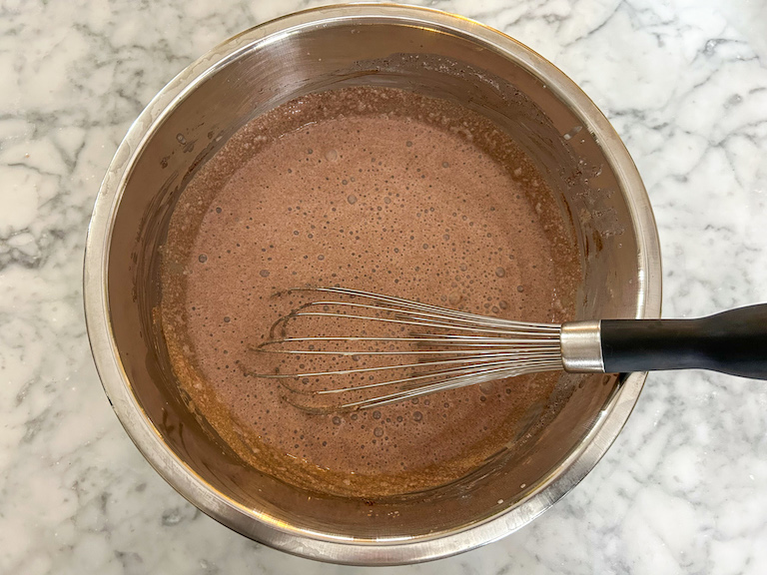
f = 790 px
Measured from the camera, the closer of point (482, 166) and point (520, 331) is point (520, 331).
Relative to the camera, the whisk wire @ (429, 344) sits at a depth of 36.9 cm.
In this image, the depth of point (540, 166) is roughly 37.5 cm.
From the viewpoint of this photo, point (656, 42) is 38.3 cm away.
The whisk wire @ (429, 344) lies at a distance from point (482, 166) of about 9.2 cm.
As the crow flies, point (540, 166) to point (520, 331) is 9.7 cm.
